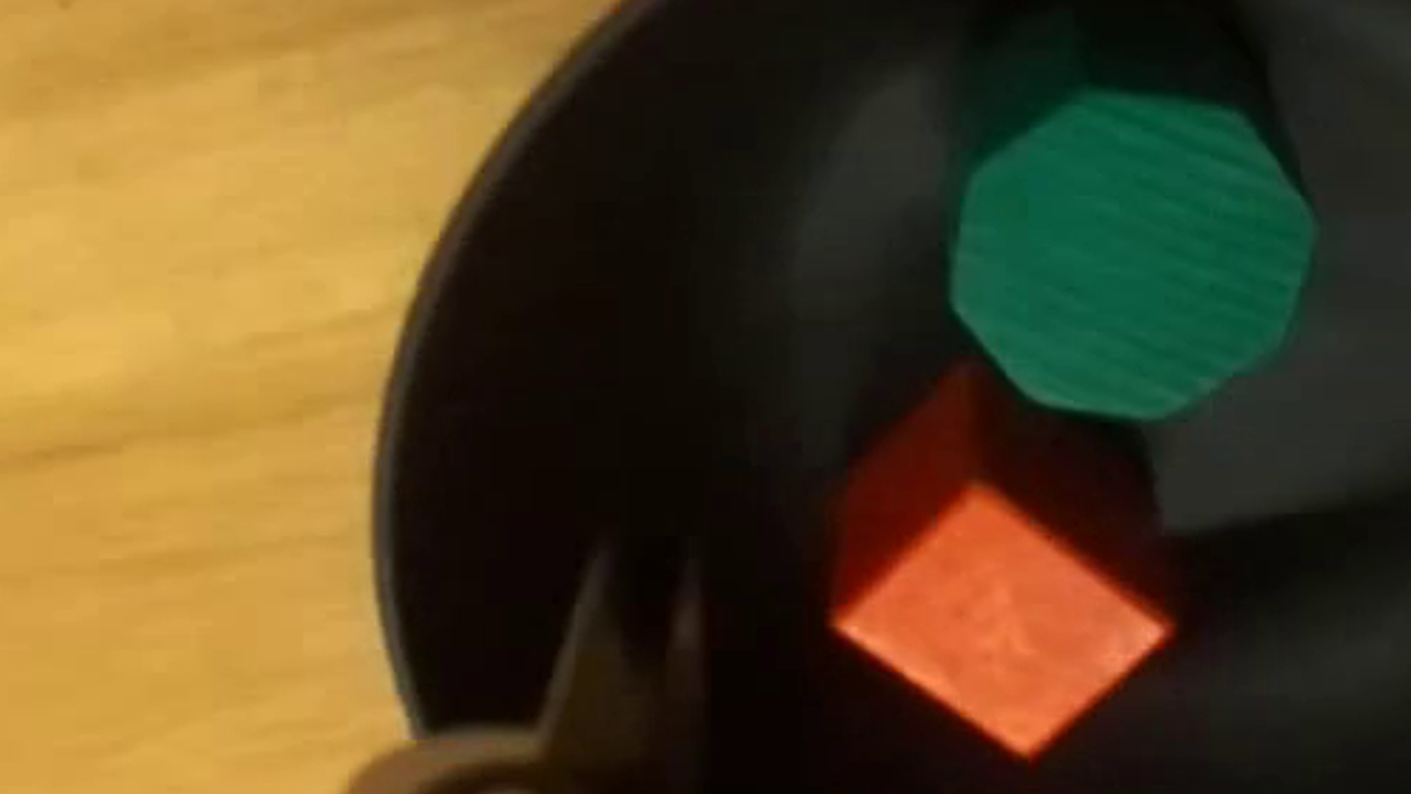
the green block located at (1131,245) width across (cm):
4
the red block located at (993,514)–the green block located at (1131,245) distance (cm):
4
